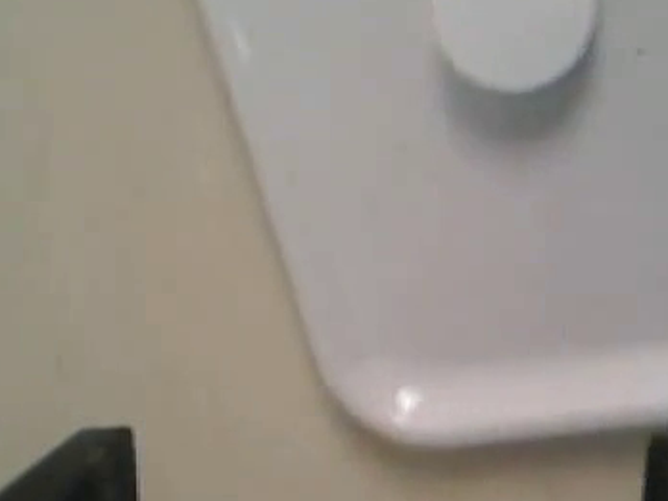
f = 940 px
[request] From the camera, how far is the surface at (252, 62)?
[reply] 10.6 inches
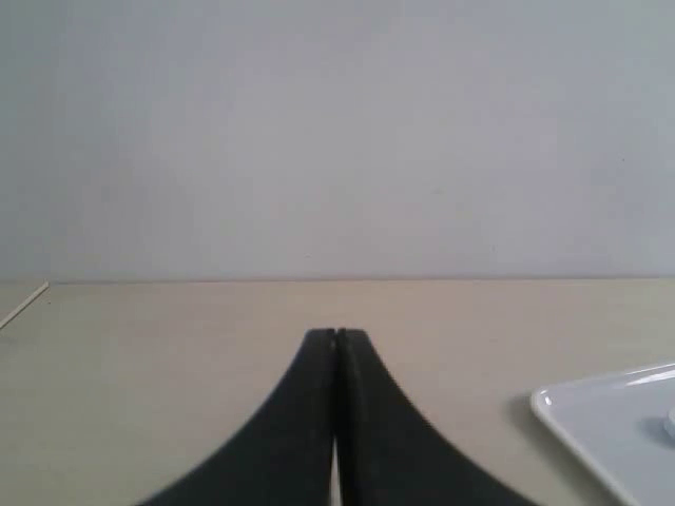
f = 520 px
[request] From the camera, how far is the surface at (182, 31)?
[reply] 23.7 inches
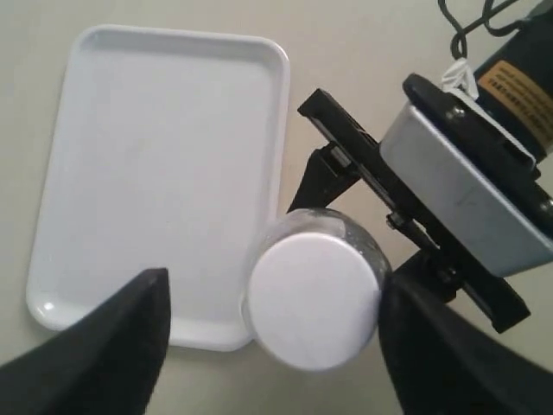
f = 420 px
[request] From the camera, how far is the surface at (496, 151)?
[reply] 6.1 inches
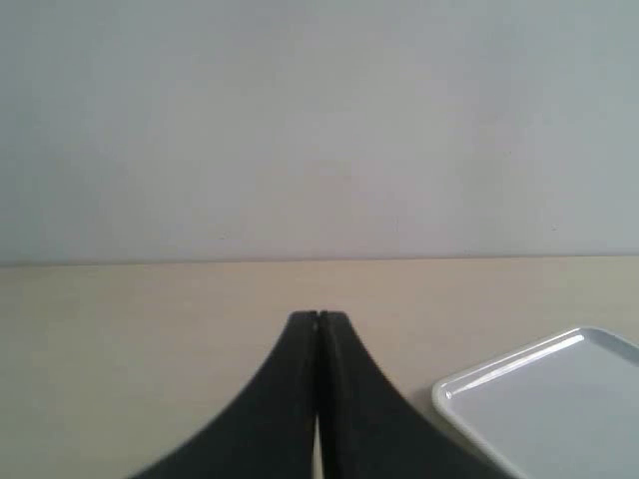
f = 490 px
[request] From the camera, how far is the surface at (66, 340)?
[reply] 20.4 inches
